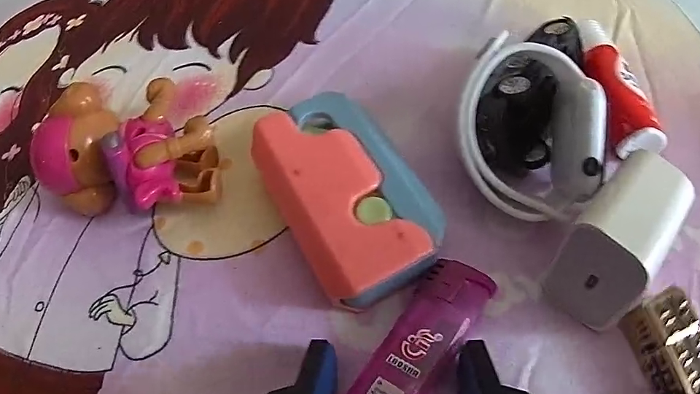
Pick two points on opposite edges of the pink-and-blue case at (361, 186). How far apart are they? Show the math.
Physical span ~ 4.1 cm
Edge pixels: (288, 227), (405, 162)
Span in pixels = sqrt((405 - 288)**2 + (227 - 162)**2) = 134 px
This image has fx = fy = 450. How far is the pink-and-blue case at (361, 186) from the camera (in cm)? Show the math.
Distance = focal length * physical span / span in pixels = 450 * 4.1 / 134 = 13.8 cm
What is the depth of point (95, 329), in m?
0.124
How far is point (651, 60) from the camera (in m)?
0.190
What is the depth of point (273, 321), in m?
0.130
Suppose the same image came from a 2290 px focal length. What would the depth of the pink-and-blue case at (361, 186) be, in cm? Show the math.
Distance = focal length * physical span / span in pixels = 2290 * 4.1 / 134 = 70.1 cm
